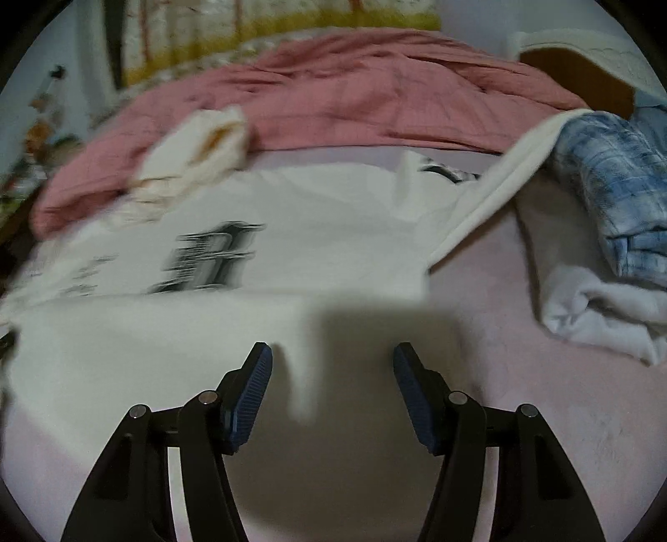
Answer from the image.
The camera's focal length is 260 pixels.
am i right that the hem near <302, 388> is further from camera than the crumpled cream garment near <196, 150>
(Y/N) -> N.
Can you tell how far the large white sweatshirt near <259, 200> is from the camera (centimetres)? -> Approx. 29.8 cm.
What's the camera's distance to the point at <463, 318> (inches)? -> Approx. 6.3 in.
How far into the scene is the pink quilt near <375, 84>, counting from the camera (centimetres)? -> Approx. 35.1 cm.
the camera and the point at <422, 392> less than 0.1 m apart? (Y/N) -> Y.
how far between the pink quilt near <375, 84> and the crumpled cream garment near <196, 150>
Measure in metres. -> Approx. 0.344 m.
